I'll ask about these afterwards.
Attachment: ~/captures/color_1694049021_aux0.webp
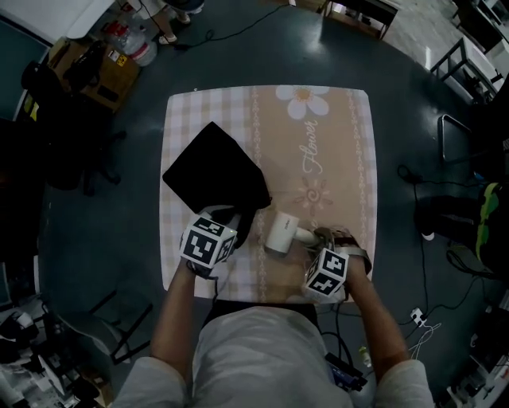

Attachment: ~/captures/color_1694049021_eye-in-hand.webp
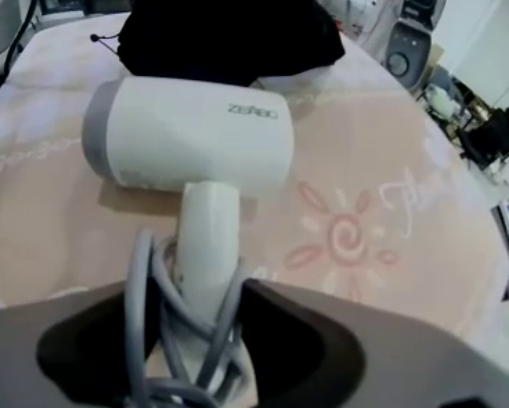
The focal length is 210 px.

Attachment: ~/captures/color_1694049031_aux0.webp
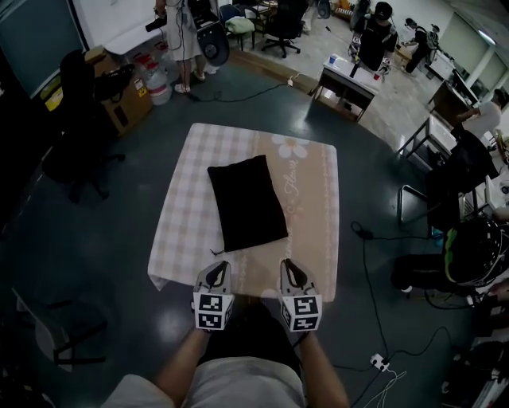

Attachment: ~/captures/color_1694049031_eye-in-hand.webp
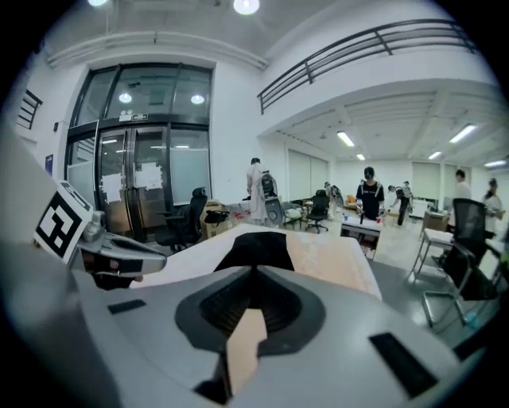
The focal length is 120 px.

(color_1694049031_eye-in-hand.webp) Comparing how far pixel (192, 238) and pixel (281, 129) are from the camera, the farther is pixel (281, 129).
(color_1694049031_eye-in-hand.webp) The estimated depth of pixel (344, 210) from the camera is 510.4 cm.
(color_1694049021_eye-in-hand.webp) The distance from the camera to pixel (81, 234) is 11.3 cm.
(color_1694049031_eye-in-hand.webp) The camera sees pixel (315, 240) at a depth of 54.4 cm.
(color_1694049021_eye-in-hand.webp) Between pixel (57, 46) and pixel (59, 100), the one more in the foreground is pixel (59, 100).
